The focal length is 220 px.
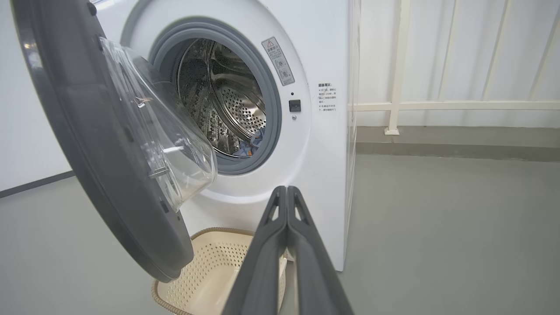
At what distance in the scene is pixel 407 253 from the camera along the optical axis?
0.576 metres

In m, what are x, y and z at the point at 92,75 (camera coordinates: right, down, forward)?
(-0.145, -0.063, 0.159)

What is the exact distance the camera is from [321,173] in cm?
42.6

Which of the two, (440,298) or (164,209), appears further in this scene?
(440,298)

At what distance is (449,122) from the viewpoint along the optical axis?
1095 mm

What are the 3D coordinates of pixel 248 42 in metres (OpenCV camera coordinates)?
(-0.056, -0.204, 0.378)

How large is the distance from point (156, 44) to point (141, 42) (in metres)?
0.039

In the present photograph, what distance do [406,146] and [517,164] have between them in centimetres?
44.7

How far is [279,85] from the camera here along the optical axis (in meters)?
0.391

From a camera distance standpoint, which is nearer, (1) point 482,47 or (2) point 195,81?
(2) point 195,81

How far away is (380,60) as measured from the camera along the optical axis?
40.65 inches

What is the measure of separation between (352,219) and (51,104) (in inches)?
29.13

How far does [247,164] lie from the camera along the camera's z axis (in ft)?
1.644

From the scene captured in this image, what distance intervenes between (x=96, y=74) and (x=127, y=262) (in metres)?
0.739

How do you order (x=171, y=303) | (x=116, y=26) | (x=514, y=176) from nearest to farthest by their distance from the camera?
(x=116, y=26)
(x=171, y=303)
(x=514, y=176)

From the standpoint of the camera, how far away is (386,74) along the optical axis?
3.442ft

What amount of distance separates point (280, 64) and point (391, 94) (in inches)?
36.05

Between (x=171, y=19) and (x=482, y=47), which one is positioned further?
(x=482, y=47)

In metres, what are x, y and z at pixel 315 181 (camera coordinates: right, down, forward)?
(0.071, 0.051, 0.438)

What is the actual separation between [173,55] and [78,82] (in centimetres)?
35.4

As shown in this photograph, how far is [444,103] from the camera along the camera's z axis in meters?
1.013

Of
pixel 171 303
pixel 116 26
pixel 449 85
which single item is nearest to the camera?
pixel 116 26

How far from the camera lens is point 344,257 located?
510 millimetres
